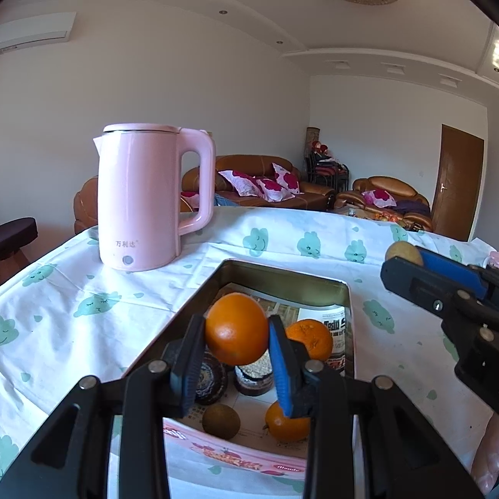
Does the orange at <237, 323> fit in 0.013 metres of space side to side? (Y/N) N
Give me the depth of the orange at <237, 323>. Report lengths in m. 0.107 metres, roughly.
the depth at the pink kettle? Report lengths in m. The pink kettle sits about 0.288 metres away.
